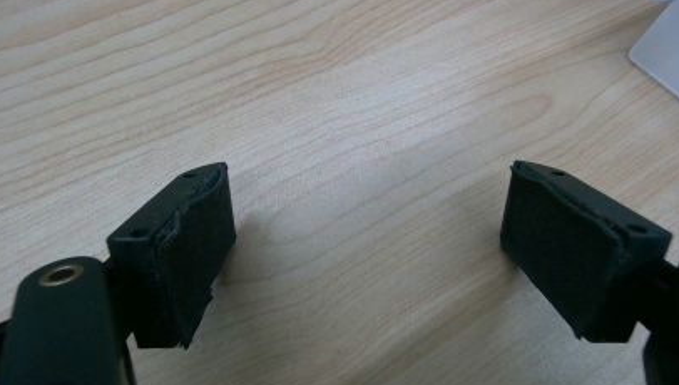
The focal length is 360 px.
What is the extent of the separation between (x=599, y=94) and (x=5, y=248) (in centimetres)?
19.2

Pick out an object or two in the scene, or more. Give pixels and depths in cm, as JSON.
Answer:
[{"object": "box", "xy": [671, 44], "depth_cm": 11.9}]

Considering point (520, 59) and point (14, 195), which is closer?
point (14, 195)

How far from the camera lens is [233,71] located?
129mm

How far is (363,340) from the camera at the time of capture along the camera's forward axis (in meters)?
0.092

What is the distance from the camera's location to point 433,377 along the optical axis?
88mm

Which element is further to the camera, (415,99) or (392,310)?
(415,99)

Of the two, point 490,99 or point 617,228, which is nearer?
point 617,228

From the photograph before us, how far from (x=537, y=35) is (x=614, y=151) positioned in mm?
53

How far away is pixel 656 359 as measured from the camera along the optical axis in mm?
61

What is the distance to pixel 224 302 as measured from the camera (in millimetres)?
96

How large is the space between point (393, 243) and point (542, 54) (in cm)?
9.3

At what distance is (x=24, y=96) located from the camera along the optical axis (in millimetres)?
124

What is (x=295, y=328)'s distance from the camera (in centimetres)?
9.3

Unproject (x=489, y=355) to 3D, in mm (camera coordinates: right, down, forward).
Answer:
(37, 41, 90)

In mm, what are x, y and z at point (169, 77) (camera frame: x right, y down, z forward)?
(-59, -40, 128)

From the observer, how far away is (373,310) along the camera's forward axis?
0.094 m

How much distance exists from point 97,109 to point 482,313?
0.135m
